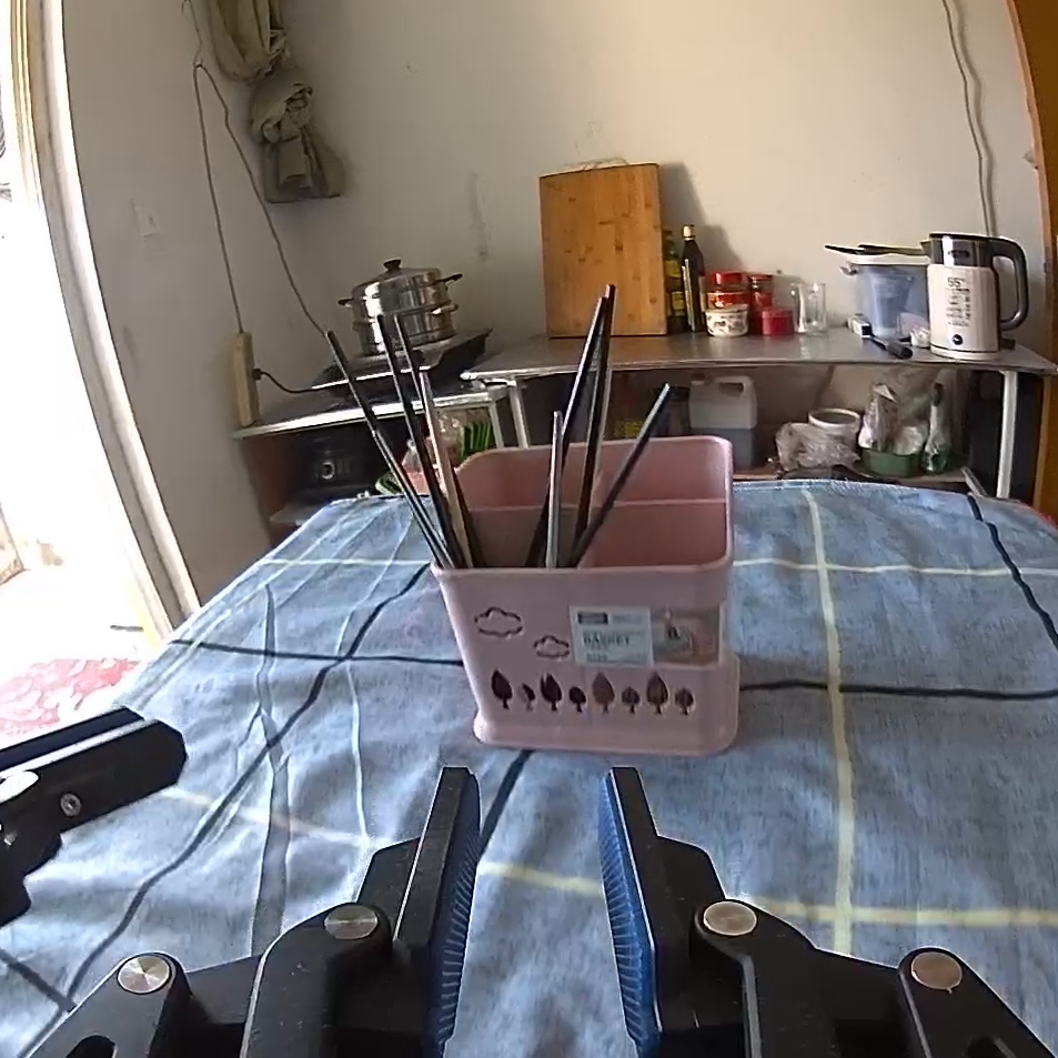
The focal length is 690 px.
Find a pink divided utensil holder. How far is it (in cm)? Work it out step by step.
Pixel: (607, 657)
Edges: (445, 603), (727, 594)
Apparent span = sqrt((727 - 445)**2 + (603 - 594)**2) = 282 px
True span ~ 13.8 cm
Depth = focal length * true span / apparent span = 690 * 13.8 / 282 = 33.8 cm
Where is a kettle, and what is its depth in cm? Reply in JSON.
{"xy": [959, 281], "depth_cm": 93.8}
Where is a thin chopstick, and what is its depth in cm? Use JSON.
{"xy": [583, 542], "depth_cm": 32.8}
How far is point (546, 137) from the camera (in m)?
1.411
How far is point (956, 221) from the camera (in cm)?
118.8
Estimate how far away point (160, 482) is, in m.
1.378
